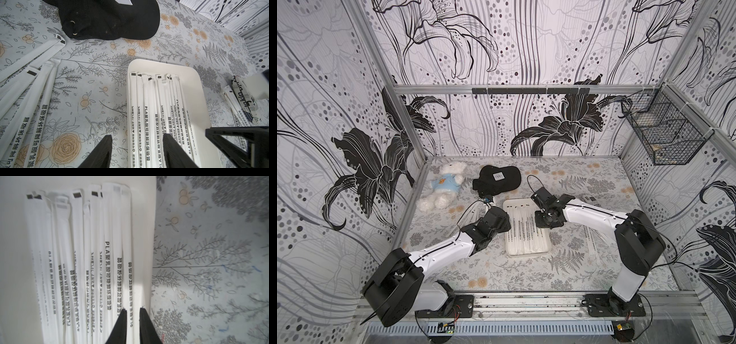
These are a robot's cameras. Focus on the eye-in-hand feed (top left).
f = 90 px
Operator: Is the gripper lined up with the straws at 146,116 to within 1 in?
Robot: No.
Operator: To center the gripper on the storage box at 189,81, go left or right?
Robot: Right.
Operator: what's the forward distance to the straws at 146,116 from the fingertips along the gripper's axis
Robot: 8.0 cm.
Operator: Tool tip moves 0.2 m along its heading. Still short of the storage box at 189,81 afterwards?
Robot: No.
